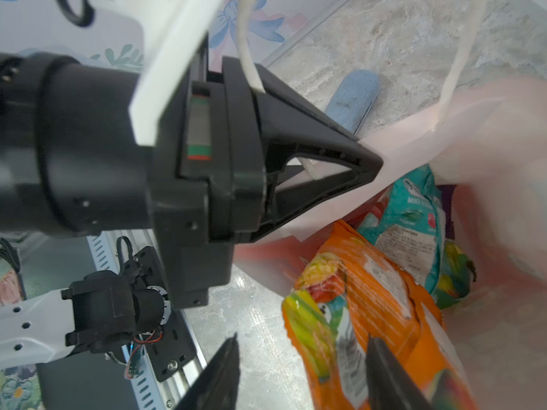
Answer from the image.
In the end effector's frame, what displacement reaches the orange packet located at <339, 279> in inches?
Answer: right: 0.7 in, then up: 0.2 in, then forward: 1.2 in
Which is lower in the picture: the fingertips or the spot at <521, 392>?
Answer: the spot at <521, 392>
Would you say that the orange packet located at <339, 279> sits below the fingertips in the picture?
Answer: no
